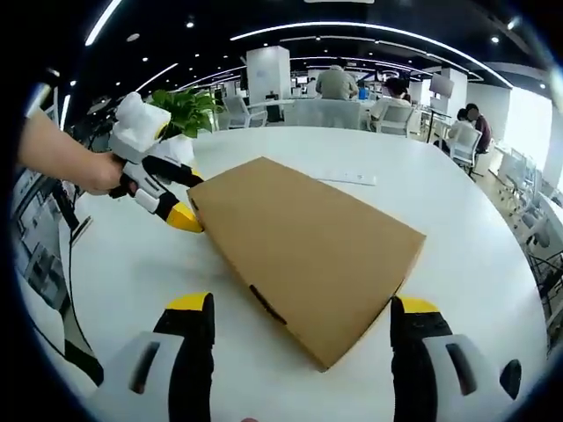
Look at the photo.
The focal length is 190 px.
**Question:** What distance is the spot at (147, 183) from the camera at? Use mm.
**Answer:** 168 mm

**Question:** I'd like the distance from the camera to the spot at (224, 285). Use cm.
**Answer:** 22.9 cm

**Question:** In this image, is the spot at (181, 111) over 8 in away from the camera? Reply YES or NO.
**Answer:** YES

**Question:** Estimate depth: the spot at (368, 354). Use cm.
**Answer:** 14.7 cm

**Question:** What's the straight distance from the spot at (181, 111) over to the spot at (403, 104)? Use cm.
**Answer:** 233.1 cm

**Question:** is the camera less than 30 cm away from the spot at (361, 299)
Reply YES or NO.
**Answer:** YES

